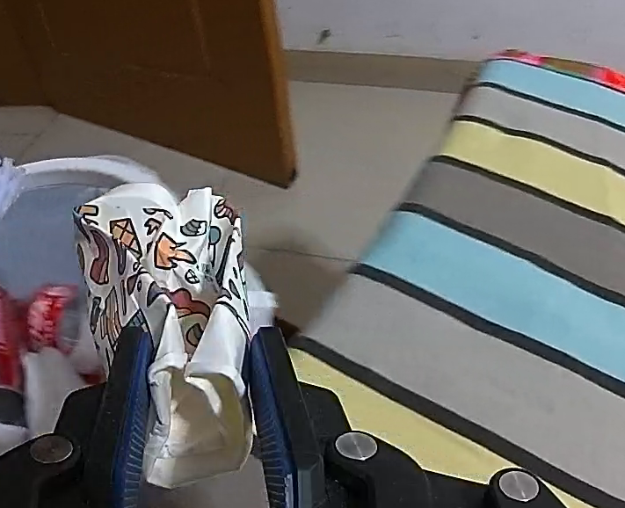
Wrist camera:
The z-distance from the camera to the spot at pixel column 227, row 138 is 105 centimetres.
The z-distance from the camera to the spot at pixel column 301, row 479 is 8 centimetres.
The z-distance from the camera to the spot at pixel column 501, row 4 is 110 centimetres.
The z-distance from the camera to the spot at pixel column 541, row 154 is 32 centimetres.
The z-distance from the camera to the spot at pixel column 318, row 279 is 92 centimetres.
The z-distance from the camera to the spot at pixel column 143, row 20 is 93 centimetres.
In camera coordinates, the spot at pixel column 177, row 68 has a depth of 98 centimetres.
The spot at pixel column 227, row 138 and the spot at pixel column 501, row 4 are 71 centimetres apart.
